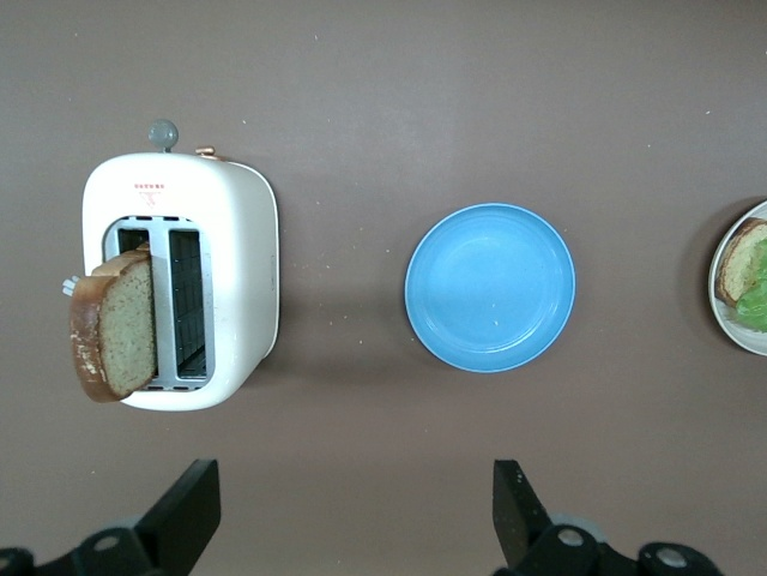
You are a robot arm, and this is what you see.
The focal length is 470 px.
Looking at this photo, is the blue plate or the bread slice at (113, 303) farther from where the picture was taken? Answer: blue plate
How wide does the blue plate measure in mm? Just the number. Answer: 198
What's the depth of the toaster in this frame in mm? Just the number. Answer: 377
